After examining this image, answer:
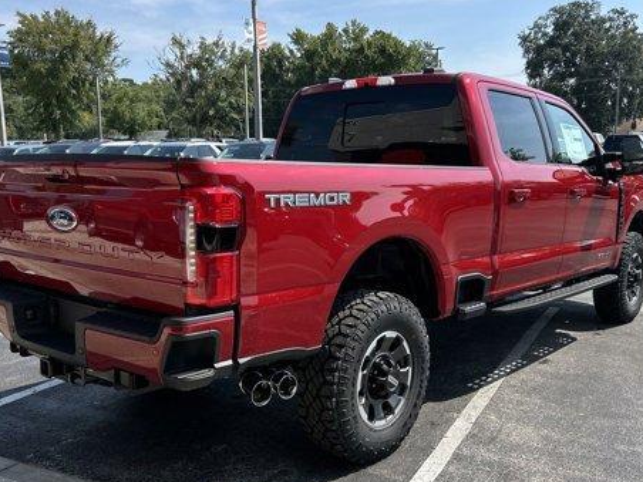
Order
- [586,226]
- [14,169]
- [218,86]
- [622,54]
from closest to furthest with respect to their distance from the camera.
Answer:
[14,169], [586,226], [218,86], [622,54]

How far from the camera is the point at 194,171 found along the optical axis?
281cm

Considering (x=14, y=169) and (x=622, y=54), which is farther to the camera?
(x=622, y=54)

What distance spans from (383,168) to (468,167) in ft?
3.09

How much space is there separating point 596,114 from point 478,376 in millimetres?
80383

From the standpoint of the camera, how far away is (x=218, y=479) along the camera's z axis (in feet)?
11.8

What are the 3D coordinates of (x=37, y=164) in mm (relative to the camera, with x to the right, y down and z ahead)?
(-1344, -363, 3478)

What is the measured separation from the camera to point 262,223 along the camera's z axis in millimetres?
2976

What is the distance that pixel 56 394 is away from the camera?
15.8 ft

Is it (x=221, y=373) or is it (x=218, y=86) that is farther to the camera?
(x=218, y=86)

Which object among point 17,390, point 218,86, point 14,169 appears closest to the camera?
point 14,169

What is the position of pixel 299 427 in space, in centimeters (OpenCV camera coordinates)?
(-13, 109, 423)

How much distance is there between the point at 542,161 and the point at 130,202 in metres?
3.26

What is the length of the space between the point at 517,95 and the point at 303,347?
111 inches

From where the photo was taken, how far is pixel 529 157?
16.8 feet

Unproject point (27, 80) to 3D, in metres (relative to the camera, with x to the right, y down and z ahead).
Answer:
(-15.82, -8.64, 39.74)

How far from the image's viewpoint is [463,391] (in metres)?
4.85

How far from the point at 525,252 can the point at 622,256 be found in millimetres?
2022

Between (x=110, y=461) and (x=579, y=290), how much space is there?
359 centimetres

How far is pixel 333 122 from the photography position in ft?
17.1

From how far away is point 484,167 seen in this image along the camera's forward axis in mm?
4486

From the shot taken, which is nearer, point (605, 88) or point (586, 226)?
point (586, 226)

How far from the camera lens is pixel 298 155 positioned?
17.8 feet
